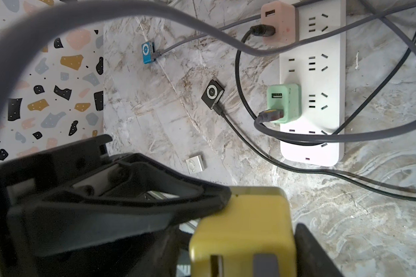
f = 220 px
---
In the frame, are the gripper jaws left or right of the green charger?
Left
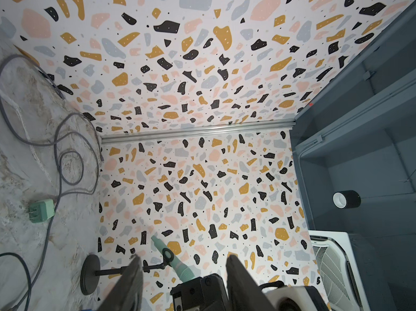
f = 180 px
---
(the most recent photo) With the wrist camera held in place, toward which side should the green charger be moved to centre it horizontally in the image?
Right
